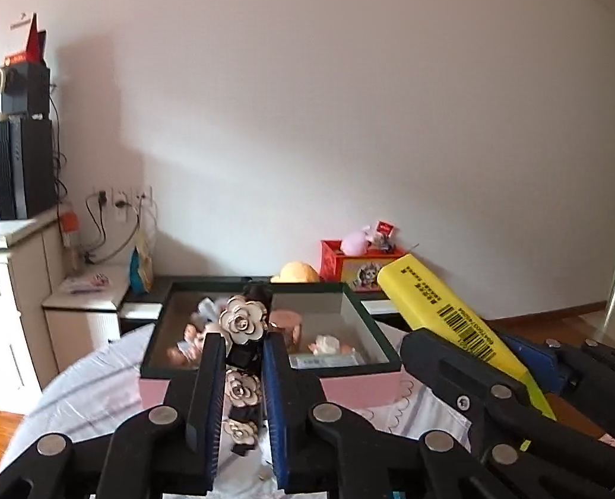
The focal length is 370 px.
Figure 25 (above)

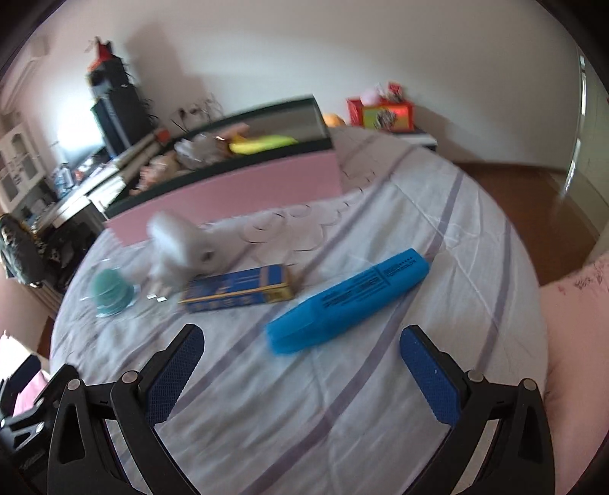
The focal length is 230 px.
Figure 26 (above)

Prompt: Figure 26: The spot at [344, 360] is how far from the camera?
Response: 11 centimeters

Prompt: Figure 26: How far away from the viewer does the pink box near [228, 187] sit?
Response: 19 centimeters

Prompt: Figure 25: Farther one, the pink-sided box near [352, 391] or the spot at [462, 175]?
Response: the spot at [462, 175]

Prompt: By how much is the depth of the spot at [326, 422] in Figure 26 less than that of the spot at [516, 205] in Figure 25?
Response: 176 centimeters

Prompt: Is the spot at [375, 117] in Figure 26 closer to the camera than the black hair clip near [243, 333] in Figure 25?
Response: no

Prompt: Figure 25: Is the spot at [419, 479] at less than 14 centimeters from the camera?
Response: yes

